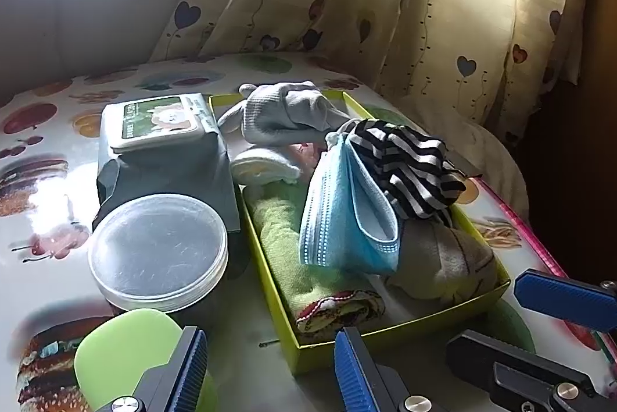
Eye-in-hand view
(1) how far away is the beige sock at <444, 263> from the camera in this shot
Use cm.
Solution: 18.9 centimetres
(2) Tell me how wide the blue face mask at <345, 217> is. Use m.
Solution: 0.047 metres
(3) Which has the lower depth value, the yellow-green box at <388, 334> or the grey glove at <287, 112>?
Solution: The yellow-green box
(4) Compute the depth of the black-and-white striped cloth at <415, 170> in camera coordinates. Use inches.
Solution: 7.4 inches
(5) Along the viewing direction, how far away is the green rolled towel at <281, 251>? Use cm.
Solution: 19.4 centimetres
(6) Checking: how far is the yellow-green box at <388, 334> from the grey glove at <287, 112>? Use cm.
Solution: 15.8 centimetres
